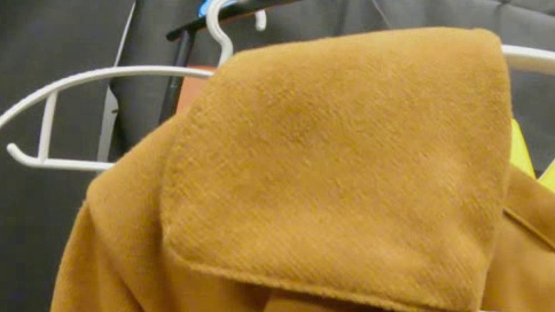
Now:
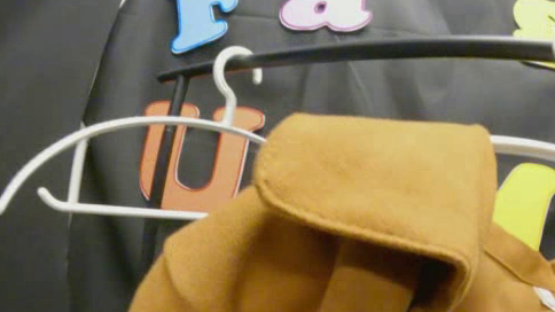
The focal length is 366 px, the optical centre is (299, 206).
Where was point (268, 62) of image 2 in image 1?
[267, 2]
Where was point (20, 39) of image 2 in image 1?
[41, 14]
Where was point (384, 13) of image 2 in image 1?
out of view
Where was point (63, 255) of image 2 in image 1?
hidden
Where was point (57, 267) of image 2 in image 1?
hidden
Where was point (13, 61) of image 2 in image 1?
[35, 35]
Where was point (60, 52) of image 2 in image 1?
[84, 24]
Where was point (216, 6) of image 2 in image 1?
out of view
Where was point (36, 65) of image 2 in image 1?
[59, 39]
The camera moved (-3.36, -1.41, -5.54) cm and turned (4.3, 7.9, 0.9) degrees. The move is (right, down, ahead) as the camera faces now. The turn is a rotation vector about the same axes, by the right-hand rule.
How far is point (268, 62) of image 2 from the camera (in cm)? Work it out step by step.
Match in image 1: (267, 2)
Lens distortion: too large to triangulate
Estimated depth ≈ 30.1 cm
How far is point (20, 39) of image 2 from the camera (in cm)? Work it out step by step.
Match in image 1: (41, 14)
Lens distortion: too large to triangulate
Estimated depth ≈ 58.2 cm
